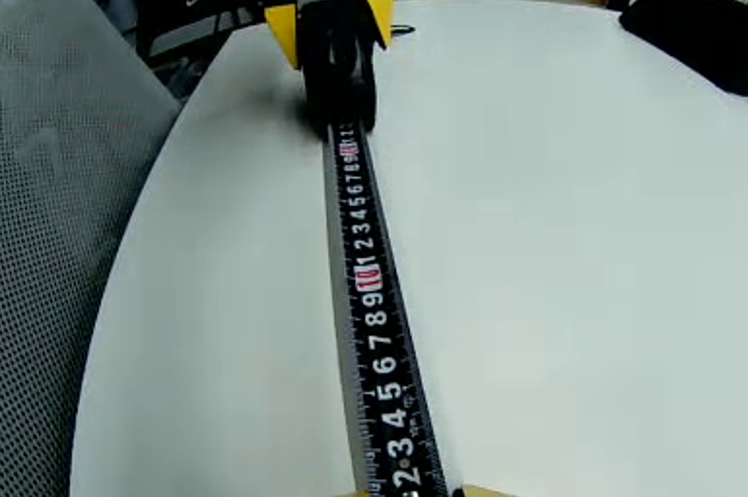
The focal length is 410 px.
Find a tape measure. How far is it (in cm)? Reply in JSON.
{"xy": [385, 404], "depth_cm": 13.1}
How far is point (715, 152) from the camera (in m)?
0.251
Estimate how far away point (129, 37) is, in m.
0.848
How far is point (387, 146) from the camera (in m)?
0.244
